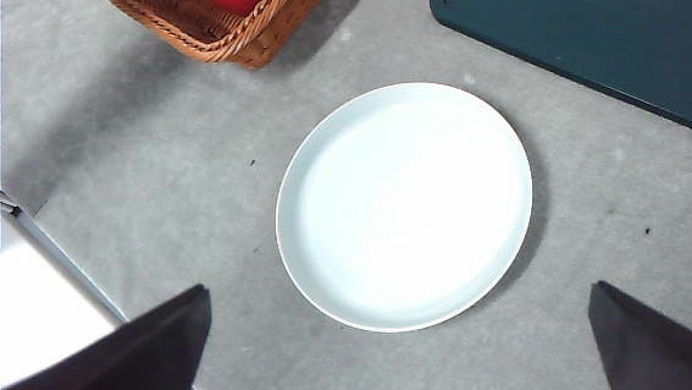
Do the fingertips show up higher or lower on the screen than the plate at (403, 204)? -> lower
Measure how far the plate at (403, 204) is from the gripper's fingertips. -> roughly 0.273 metres
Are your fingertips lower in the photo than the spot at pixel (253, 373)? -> no
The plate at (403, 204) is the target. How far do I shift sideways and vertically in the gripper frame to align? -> 0.002 metres to the right; 0.096 metres down
